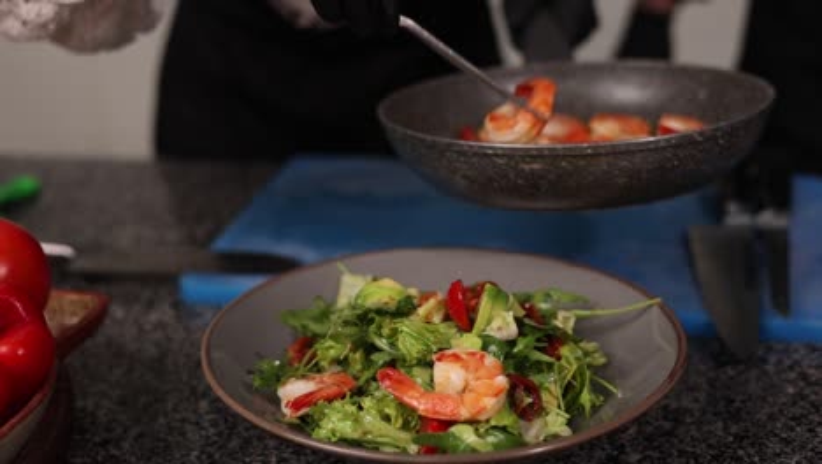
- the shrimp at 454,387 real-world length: 6.7 cm
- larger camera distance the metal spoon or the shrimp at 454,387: the metal spoon
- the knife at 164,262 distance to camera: 116.4 cm
